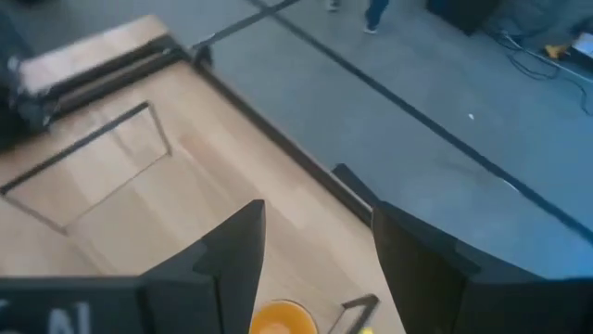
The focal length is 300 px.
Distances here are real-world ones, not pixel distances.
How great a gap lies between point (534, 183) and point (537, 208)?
0.172m

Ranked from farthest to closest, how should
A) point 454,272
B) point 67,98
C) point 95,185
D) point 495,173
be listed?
point 495,173
point 67,98
point 95,185
point 454,272

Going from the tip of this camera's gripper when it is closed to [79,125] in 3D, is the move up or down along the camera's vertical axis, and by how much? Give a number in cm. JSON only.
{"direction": "up", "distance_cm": 10.4}

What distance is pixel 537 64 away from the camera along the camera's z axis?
2431 millimetres

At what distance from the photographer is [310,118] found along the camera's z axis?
1.841 m

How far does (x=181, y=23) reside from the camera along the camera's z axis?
2178 mm

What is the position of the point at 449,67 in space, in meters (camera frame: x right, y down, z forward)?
(1.167, -0.764, 2.273)

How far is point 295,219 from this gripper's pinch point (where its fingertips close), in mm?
458

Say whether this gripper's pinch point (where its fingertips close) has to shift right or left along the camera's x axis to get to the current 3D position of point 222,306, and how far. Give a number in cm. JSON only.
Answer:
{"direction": "left", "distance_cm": 2.6}

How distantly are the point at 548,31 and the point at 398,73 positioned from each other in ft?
4.307

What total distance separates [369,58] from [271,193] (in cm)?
192.6

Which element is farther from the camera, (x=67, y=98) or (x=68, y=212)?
(x=67, y=98)

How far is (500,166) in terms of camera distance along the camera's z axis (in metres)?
1.820

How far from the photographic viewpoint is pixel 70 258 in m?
0.475

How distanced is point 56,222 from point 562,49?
330.3 centimetres

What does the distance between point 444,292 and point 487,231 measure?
182.8cm

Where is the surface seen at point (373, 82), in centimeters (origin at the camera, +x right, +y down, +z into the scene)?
(53.8, -59.4, 208.5)

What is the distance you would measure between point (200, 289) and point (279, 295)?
18.61 inches

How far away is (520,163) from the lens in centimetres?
184.7

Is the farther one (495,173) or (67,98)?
(495,173)

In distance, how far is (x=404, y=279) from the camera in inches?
3.29

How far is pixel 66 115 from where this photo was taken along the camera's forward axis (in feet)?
2.006

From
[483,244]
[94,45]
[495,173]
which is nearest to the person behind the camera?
[94,45]

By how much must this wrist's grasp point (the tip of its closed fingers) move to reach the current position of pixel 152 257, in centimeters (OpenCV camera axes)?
(-22.7, 11.6, 34.1)

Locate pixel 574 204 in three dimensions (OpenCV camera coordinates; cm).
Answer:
(161.5, 21.3, 173.2)

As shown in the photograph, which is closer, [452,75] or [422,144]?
[422,144]

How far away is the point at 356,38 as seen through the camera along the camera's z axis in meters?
2.328
